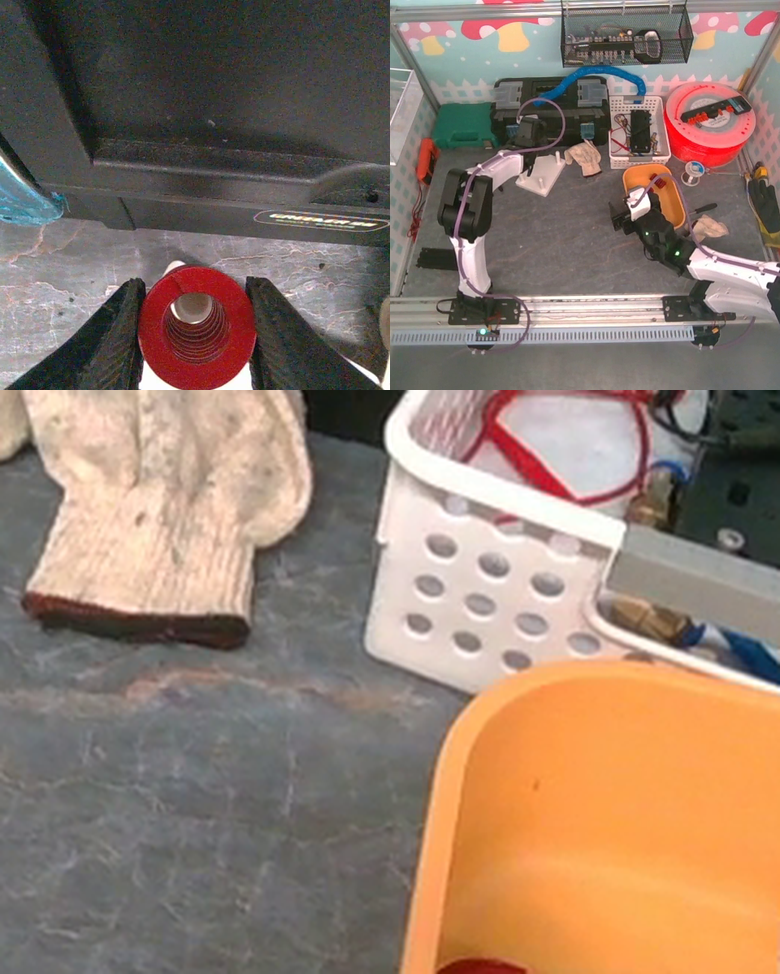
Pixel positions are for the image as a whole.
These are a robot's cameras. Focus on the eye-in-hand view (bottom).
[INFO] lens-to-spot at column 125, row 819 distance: 11 in
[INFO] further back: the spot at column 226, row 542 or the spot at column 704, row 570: the spot at column 226, row 542
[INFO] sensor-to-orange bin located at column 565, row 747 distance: 11 in
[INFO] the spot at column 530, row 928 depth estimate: 12 in
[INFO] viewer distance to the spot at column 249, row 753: 12 in
